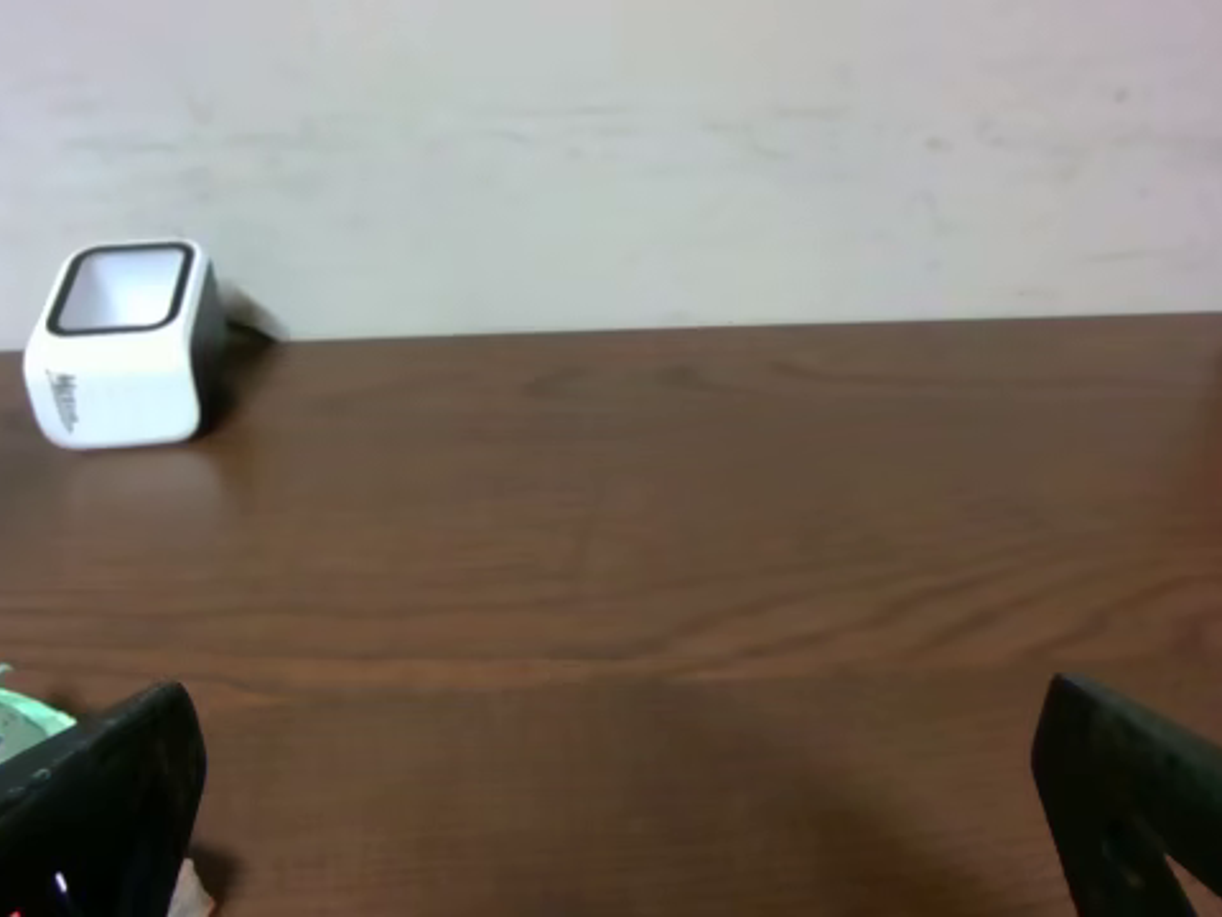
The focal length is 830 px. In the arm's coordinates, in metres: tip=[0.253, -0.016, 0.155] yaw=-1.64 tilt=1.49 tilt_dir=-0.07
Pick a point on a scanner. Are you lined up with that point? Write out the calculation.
Scanner: pixel (123, 342)
Where the gripper would land, going straight down: below the image
Error right in the image ≈ -0.266 m
Error up in the image ≈ 0.347 m
Image right, in the arm's axes = (cos(yaw), sin(yaw)) = (cos(-1.64), sin(-1.64)) = (-0.069, -0.998)
Image up, in the arm's axes = (-sin(yaw), cos(yaw)) = (0.998, -0.069)
Move = error right * image right + error up * image up = -0.266 * (-0.069, -0.998) + 0.347 * (0.998, -0.069) = (0.365, 0.242) m
New position = tip + move = (0.253, -0.016) + (0.365, 0.242) = (0.618, 0.226) m
Distance to move = sqrt(0.365^2 + 0.242^2) = 0.438 m
Lined up (within 0.02 m)? 0.438 >= 0.02, so no
